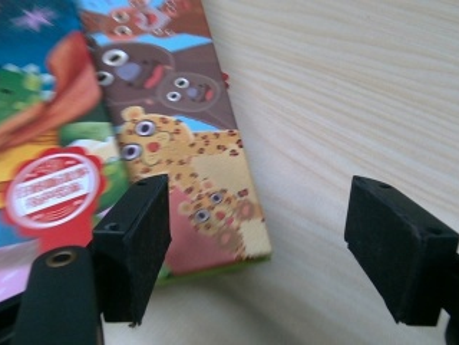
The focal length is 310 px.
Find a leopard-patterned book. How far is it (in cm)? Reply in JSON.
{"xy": [161, 79], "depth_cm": 15.3}
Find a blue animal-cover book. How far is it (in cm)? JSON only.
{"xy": [26, 176], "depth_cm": 12.4}
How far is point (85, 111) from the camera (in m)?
0.14
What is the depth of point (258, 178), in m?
0.16
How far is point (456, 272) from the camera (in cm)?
6.6
